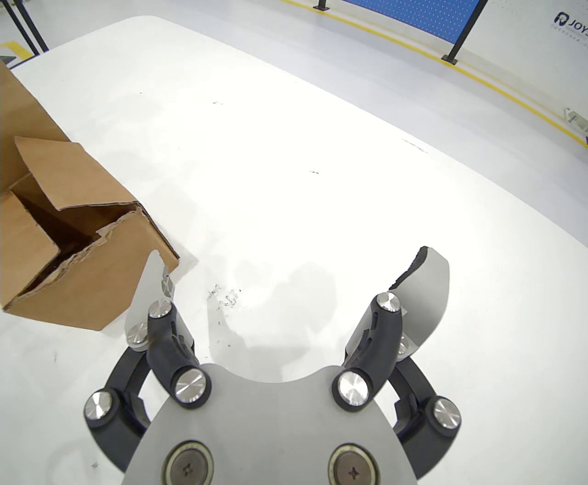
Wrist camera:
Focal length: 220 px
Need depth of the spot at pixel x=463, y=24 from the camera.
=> 1.564 metres
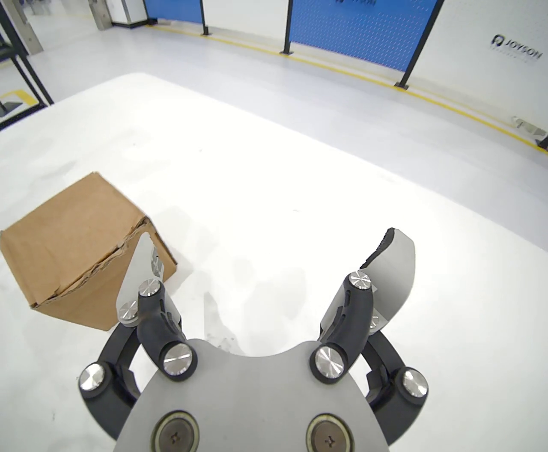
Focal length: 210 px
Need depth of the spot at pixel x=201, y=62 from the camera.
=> 2.249 metres
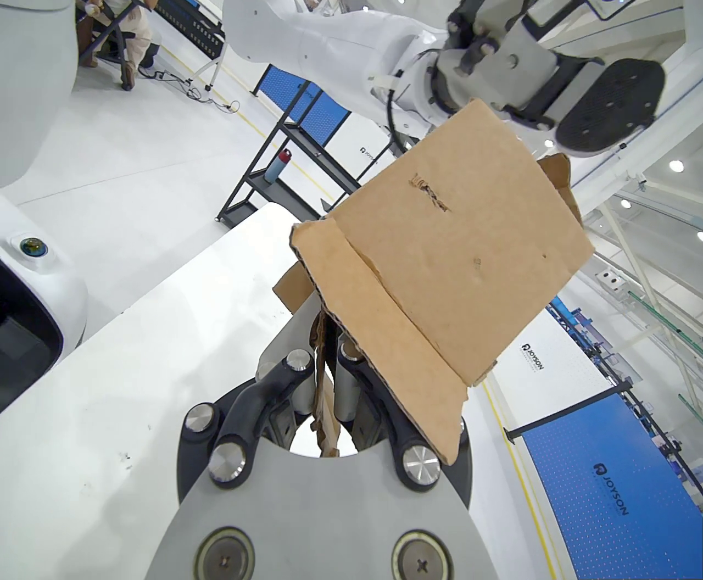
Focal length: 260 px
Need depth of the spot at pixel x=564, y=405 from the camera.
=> 2.334 metres
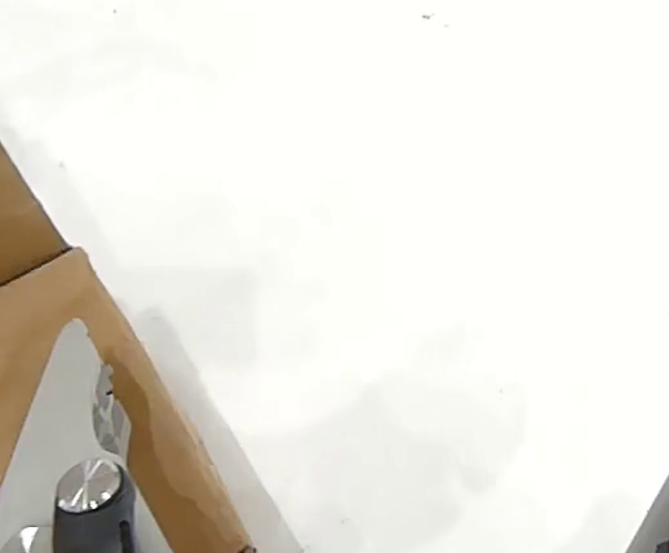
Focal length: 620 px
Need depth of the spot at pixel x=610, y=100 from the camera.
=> 0.274 metres
